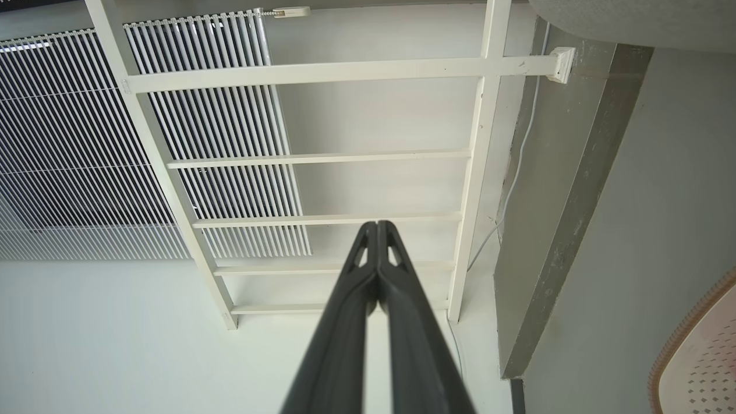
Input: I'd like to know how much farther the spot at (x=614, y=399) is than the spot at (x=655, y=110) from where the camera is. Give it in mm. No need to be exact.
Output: 104
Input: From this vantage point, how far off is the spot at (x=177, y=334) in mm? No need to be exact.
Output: 1107
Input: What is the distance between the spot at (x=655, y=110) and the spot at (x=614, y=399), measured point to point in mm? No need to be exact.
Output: 585
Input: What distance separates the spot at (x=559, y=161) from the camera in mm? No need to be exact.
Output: 642
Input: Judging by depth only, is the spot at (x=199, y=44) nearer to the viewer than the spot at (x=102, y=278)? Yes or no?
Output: yes
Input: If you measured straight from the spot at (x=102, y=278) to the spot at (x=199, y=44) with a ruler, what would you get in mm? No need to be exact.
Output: 1131
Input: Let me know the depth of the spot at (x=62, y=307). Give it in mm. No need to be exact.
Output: 1155
